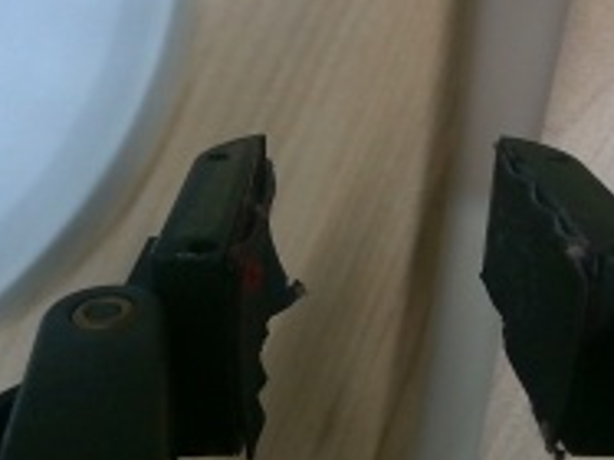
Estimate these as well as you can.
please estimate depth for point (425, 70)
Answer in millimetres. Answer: About 163 millimetres.
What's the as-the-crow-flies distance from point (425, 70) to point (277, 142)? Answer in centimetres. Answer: They're about 3.8 centimetres apart.
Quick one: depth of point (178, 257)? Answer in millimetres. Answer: 75 millimetres, roughly.
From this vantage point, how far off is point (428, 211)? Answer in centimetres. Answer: The depth is 16.0 centimetres.
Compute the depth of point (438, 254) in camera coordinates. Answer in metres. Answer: Somewhere near 0.157 metres.
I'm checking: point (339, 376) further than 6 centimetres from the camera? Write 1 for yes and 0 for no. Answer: 1
